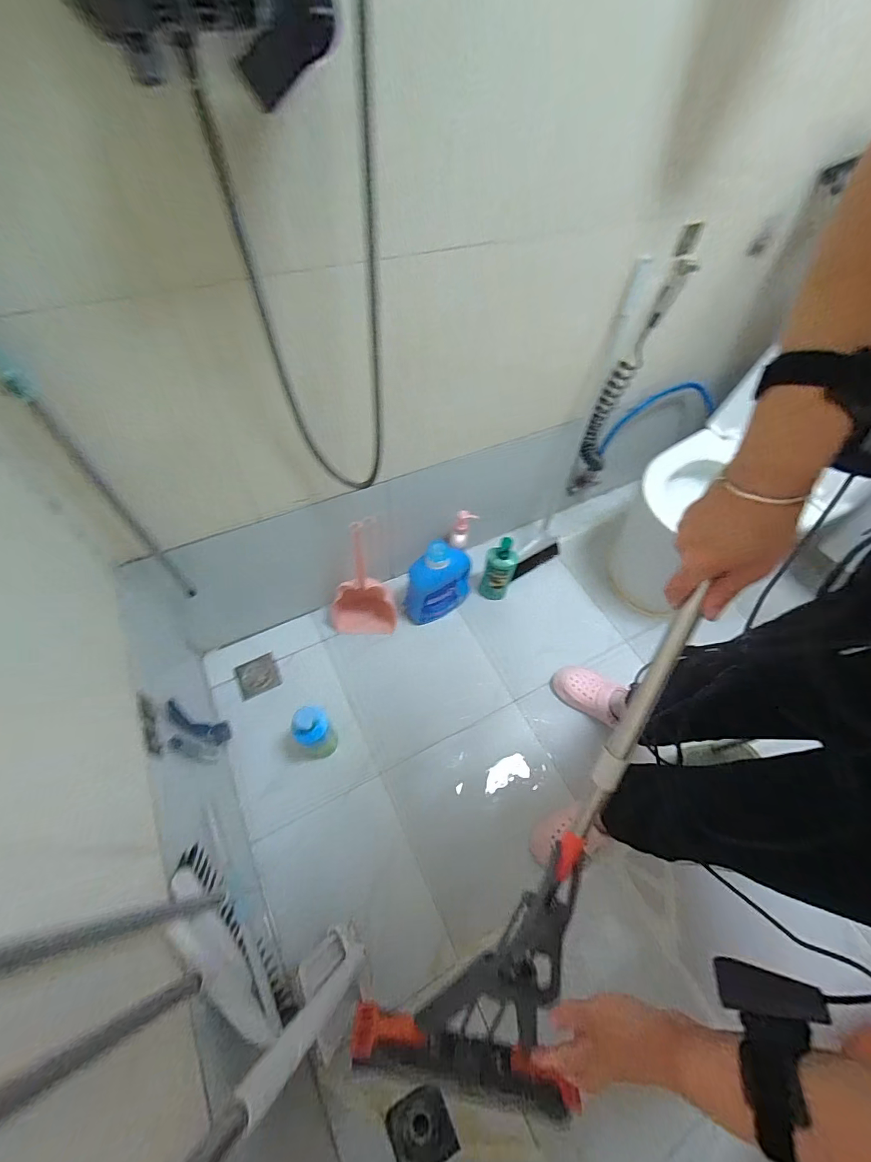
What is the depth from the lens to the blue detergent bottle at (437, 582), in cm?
122.7
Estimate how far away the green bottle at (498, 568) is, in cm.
128.4
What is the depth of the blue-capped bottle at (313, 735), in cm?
103.2
